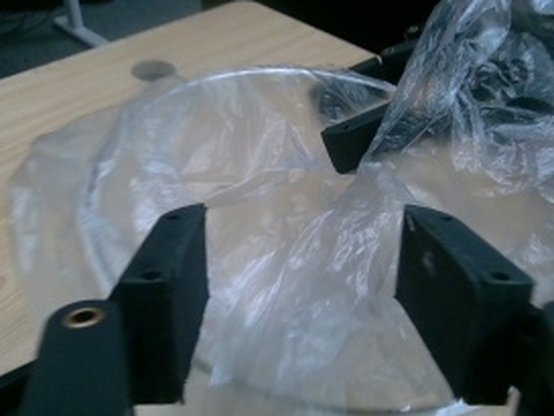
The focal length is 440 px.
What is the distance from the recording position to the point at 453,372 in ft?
0.255

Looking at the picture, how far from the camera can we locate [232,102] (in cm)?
20.9

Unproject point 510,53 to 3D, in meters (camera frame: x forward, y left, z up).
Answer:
(0.167, -0.087, 0.057)

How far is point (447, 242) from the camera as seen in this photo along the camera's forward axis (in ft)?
0.271

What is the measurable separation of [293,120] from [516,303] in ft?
0.535

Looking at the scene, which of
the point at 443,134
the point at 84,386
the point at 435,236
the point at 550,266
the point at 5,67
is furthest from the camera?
the point at 5,67

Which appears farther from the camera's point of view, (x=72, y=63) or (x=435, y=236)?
(x=72, y=63)

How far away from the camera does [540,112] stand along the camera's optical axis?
0.529 ft

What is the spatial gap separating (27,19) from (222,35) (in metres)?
1.808

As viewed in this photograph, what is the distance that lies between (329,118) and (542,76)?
9.3 centimetres

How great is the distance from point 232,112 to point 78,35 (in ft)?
6.314

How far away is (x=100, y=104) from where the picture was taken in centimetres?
44.5

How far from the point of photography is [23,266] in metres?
0.290

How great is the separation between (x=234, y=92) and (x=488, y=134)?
11.1cm

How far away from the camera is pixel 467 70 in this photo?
0.558ft

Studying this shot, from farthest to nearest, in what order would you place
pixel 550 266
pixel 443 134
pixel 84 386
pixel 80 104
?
pixel 80 104 > pixel 443 134 > pixel 550 266 > pixel 84 386

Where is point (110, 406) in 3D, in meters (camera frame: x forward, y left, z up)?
(0.049, 0.019, -0.023)

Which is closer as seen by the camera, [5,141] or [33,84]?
[5,141]

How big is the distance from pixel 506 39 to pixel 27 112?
41.7 centimetres

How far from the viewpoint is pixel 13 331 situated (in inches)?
10.37

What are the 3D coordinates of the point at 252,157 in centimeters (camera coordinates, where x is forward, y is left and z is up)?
(21.3, 1.2, 2.4)

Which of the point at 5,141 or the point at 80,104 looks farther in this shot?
the point at 80,104

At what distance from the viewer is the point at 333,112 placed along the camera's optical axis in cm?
22.5
